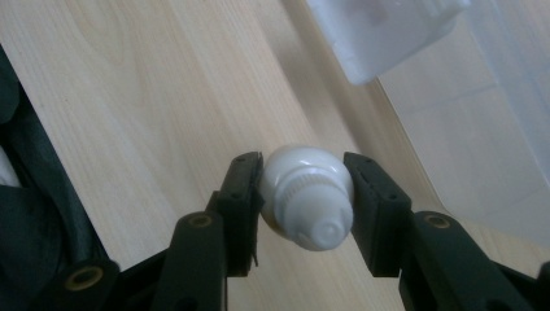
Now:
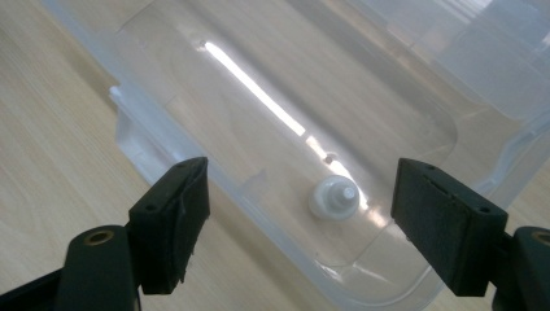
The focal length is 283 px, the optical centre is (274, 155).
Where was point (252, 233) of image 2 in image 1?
[381, 152]
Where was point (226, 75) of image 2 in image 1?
out of view
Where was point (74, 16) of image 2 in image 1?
out of view
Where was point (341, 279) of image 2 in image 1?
hidden
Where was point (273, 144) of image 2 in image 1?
[436, 56]
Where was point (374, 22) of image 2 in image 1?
out of view
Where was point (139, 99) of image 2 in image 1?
out of view
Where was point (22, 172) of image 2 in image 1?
out of view
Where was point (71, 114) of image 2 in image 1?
out of view
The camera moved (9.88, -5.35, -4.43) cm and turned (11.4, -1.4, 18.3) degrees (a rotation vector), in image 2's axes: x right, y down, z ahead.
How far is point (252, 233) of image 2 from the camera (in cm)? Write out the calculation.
In image 1: (381, 152)
Lens distortion: small
With the camera's turn undone = (381, 152) rotated by (-11.4, 1.4, -18.3) degrees = (392, 173)
Parallax in x = 392 - 252 = 140 px
Pixels from centre = 392 - 274 = 118 px
Depth = (focal length * move right - pixels from centre * move ahead) / parallax = (283 * 9.88 - 118 * (-4.43)) / 140 = (2796.04 - (-522.74)) / 140 = 3318.78 / 140 = 23.7 cm
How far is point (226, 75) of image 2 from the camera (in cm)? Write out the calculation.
In image 1: out of view, so can't triangulate
Depth by eye: about 26.7 cm
